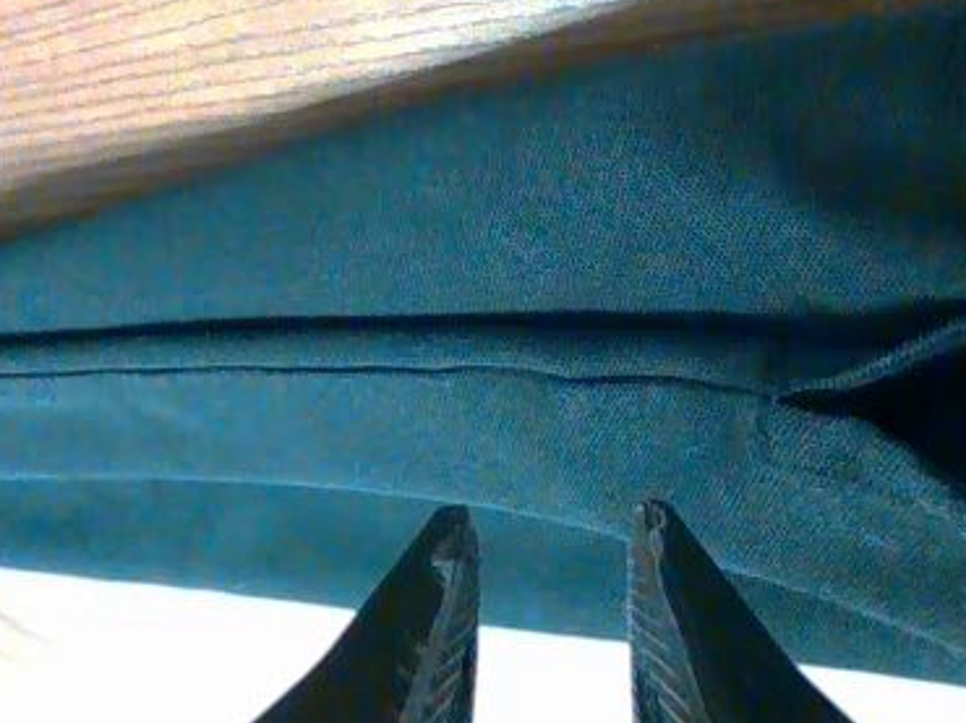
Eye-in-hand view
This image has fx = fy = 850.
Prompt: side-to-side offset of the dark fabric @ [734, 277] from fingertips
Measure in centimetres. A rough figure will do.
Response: It's 3 cm right.

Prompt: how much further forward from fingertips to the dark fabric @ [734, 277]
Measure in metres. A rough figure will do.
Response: Still 0.06 m.

